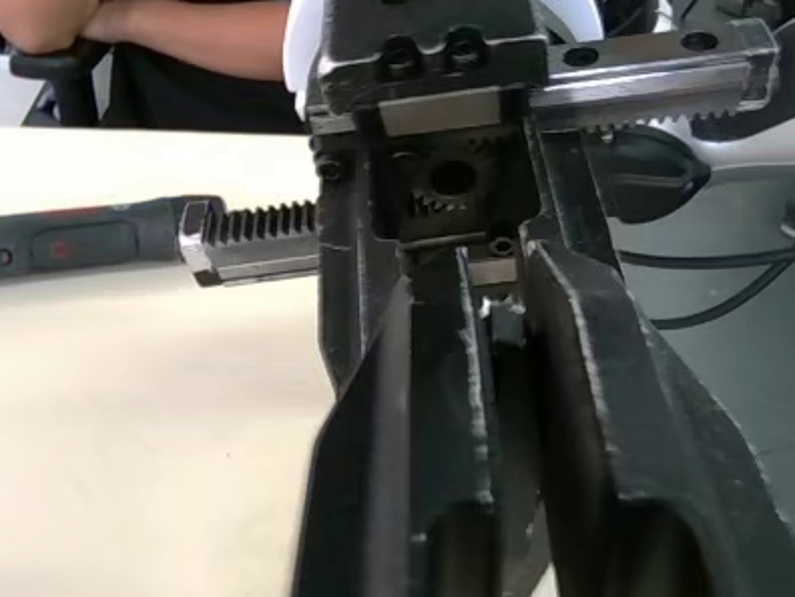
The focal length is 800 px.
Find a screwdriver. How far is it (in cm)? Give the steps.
Location: (37, 244)
Endpoints: (64, 212), (70, 270)
Size in the image = √((70 − 64)² + (270 − 212)²) = 58 px
Physical size ≈ 3.3 cm
Depth = focal length × physical size ÷ size in the image = 800 × 3.3 ÷ 58 = 45.5 cm
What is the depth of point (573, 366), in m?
0.07
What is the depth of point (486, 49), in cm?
12.7
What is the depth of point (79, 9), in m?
0.91
